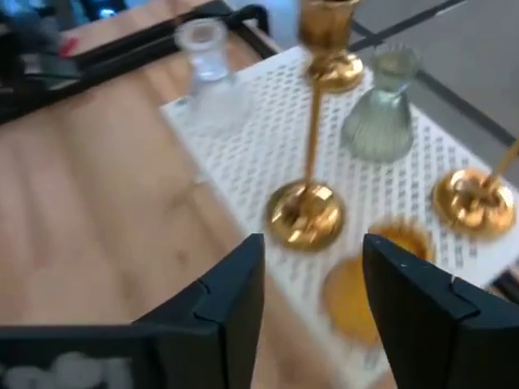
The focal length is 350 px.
Question: How far left or right of the fingertips is the tall brass candlestick at (474, 203)?
Answer: Right 13.9 cm

Question: How far must I push the gripper forward so the fingertips line up with the tall brass candlestick at (474, 203)?
Answer: 16.4 cm

